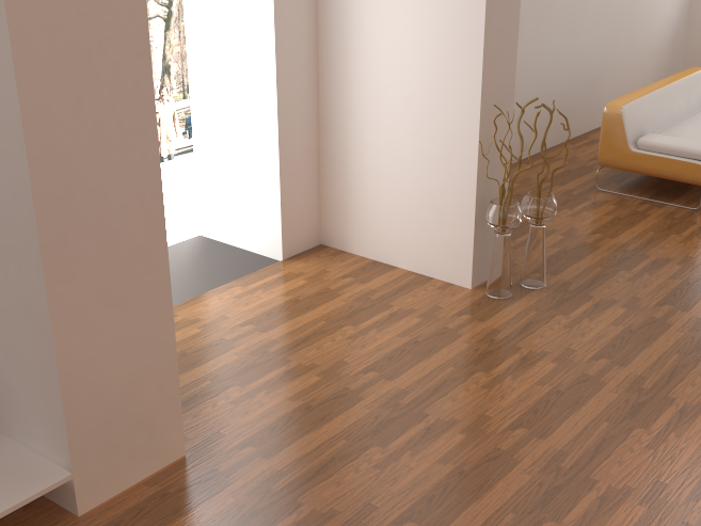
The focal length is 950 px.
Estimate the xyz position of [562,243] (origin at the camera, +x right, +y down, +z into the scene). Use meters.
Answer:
(1.36, -0.12, 5.98)

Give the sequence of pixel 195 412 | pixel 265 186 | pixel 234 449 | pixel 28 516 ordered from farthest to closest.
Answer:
pixel 265 186
pixel 195 412
pixel 234 449
pixel 28 516

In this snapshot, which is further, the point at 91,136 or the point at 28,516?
the point at 28,516

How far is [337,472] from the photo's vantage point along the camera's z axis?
145 inches

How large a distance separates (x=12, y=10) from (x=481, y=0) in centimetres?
259

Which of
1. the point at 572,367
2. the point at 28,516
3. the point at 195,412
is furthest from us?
the point at 572,367

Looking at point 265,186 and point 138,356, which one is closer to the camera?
point 138,356

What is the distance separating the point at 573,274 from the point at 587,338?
84 cm

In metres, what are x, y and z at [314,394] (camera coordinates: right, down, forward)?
(-0.16, 0.59, 4.25)

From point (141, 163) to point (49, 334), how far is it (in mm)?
645

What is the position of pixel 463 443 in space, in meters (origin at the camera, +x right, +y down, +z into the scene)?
(0.47, 0.74, 3.86)

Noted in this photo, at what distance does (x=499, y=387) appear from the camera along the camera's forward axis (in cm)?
428

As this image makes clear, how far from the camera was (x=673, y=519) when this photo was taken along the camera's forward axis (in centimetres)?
337

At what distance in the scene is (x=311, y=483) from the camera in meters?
3.62

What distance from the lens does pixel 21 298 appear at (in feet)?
10.6

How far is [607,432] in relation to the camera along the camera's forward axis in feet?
12.9

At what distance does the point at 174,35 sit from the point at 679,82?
13.2 feet

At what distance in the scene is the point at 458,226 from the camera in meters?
5.24

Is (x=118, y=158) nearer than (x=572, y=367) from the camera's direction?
Yes

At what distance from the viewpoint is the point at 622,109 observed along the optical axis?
6726mm

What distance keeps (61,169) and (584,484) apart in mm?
2202

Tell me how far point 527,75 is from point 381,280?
9.47 feet

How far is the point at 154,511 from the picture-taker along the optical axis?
348cm
